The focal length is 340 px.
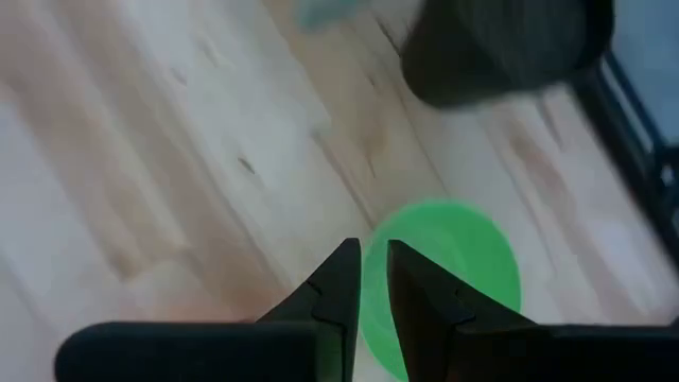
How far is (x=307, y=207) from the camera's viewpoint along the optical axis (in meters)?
0.25

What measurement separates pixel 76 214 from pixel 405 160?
0.746ft

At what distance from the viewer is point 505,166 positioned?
0.30m

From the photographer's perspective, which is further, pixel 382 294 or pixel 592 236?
pixel 592 236

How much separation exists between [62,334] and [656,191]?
0.48 meters

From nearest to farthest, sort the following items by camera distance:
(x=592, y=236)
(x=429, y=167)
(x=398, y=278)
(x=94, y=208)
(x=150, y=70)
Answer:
(x=398, y=278)
(x=94, y=208)
(x=150, y=70)
(x=429, y=167)
(x=592, y=236)

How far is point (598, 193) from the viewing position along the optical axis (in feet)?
1.04

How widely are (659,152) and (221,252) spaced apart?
39.8cm

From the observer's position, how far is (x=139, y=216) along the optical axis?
0.22 meters

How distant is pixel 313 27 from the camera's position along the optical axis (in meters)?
0.27

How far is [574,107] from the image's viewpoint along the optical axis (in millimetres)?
325

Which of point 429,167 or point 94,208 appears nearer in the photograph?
point 94,208

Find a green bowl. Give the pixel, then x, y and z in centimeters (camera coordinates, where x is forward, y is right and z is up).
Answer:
[473,250], at (25.1, 9.5, -4.0)

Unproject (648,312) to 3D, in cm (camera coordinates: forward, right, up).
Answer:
(31.2, 27.9, -10.6)

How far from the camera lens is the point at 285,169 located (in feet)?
0.82

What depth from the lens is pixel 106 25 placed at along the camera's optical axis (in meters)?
0.23

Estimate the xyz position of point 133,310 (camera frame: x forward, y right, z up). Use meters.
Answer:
(0.213, -0.130, -0.071)

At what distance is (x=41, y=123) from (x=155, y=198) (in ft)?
0.27
